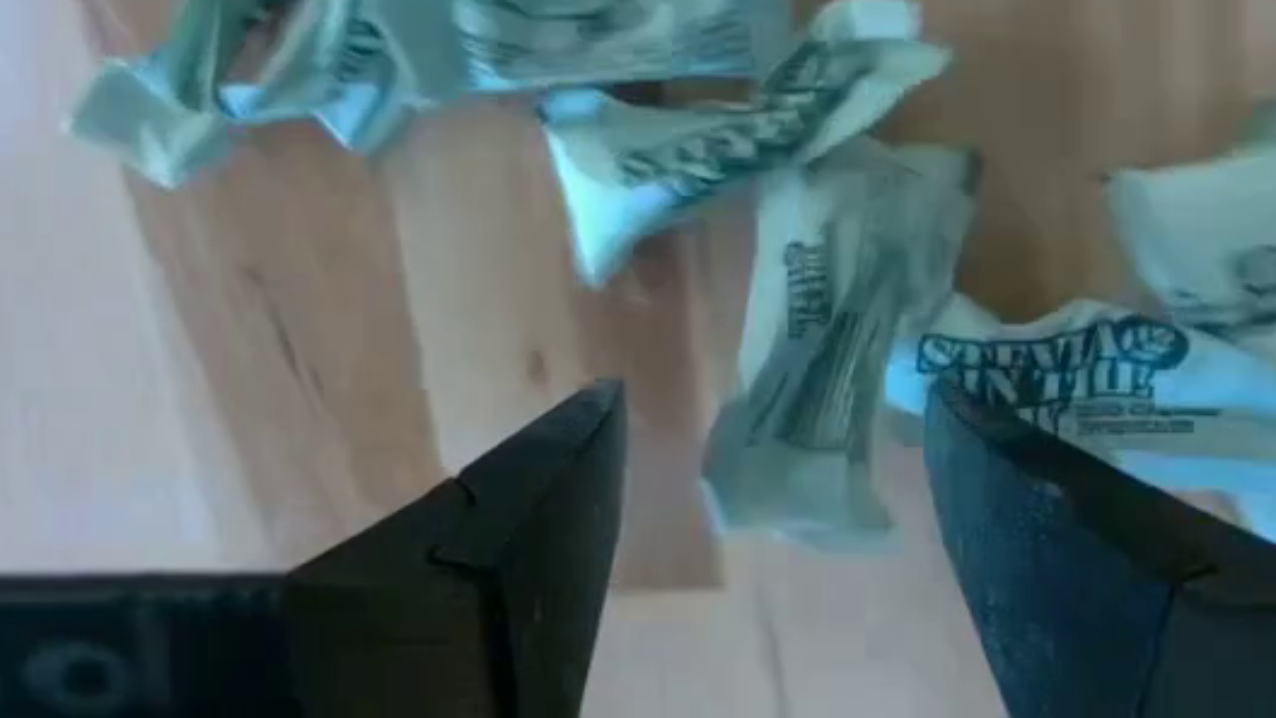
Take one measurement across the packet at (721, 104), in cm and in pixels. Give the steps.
Physical size ≈ 5.3 cm
Edge pixels: (564, 197), (899, 0)
Apparent size = √((899 - 564)² + (197 - 0)²) = 389 px
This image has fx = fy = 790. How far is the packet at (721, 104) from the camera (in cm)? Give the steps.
Distance from the camera = focal length × physical size / apparent size = 790 × 5.3 / 389 = 10.8 cm
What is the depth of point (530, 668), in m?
0.069
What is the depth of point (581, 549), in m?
0.083
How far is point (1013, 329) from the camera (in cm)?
10.3
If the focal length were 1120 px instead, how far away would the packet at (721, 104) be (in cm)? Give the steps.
Distance from the camera = focal length × physical size / apparent size = 1120 × 5.3 / 389 = 15.3 cm
